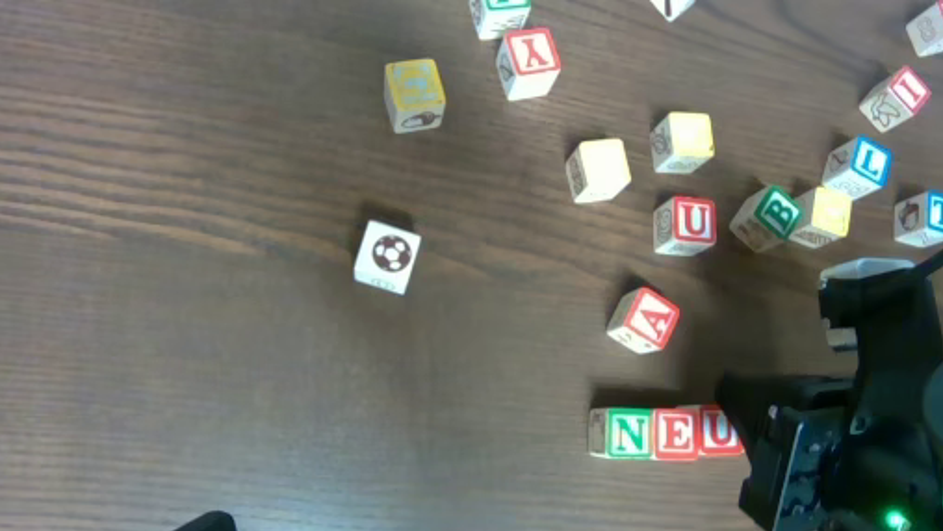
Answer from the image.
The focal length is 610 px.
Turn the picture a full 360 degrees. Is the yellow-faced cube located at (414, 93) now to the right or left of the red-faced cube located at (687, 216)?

left

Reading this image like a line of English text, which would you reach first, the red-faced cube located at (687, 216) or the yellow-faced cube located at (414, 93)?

the yellow-faced cube

